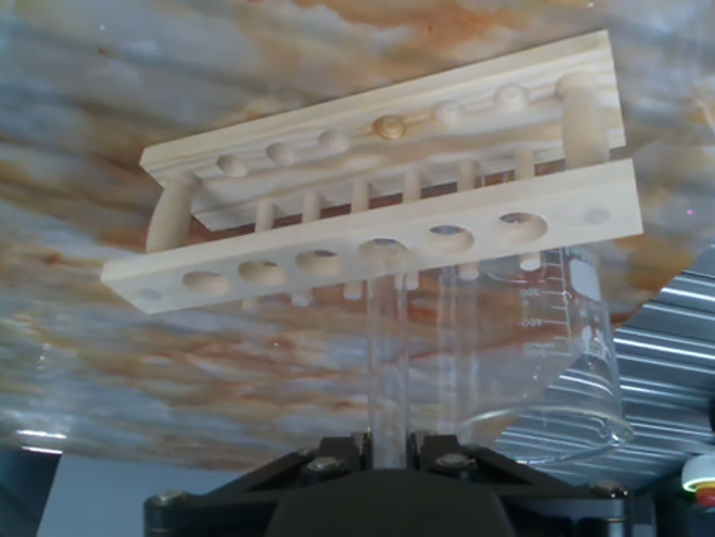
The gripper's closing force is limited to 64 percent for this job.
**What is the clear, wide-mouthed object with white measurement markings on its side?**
A glass beaker

**Compute the depth of the pale wooden test tube rack at (385,178) in camera coordinates. (Unit: centimeters)**
The pale wooden test tube rack at (385,178) sits about 35 cm away.

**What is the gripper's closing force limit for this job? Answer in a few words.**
64 percent

**From this vantage point, how far off is the surface at (490,364)? (Unit: centimeters)**
Around 34 cm.

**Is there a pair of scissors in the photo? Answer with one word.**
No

**how far is it the surface at (99,354) to the pale wooden test tube rack at (385,178)
(Unit: centimeters)**
The distance is about 37 cm.

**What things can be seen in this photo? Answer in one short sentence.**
A wooden test tube rack, a clear test tube, a glass beaker and a dark gripper are in view over a marbled surface.

**Q: distance between the surface at (265,319) and the surface at (574,200)? (Unit: centimeters)**
Somewhere around 33 cm.

